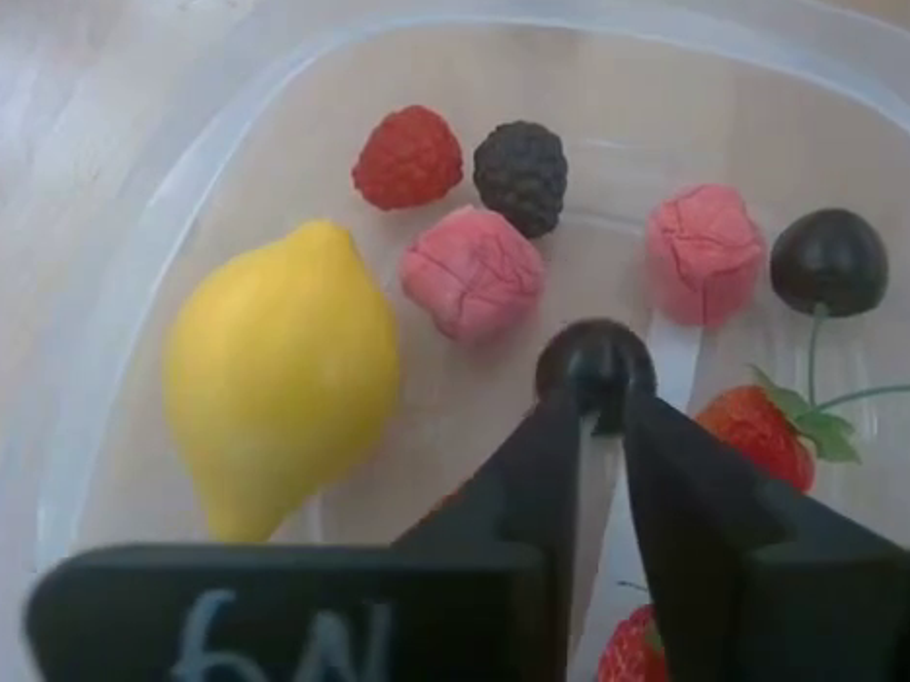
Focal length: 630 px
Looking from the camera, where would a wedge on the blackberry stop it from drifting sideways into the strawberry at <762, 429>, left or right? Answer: right
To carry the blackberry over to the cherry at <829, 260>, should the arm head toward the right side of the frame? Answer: yes
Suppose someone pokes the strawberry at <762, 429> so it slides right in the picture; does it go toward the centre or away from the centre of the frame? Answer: away from the centre
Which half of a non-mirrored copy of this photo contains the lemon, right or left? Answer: left
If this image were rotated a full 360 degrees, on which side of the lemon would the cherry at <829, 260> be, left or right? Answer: right
